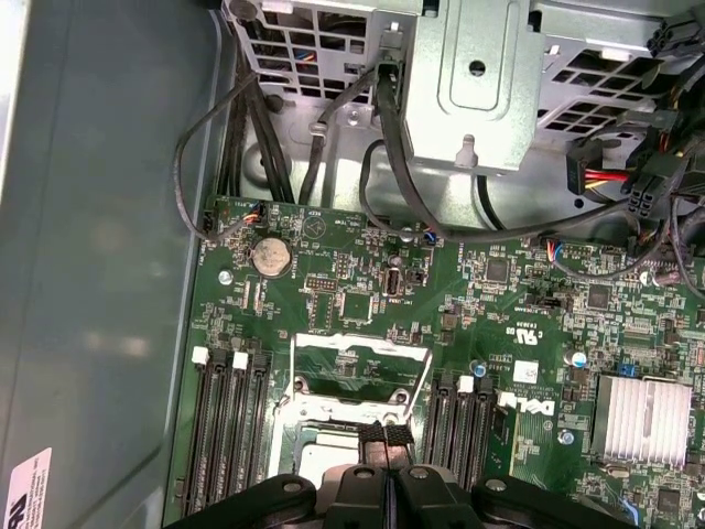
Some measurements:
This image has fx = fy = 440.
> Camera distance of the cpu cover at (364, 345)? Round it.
about 24 cm
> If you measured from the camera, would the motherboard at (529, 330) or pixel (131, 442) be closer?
pixel (131, 442)
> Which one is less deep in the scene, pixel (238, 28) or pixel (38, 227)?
pixel (38, 227)
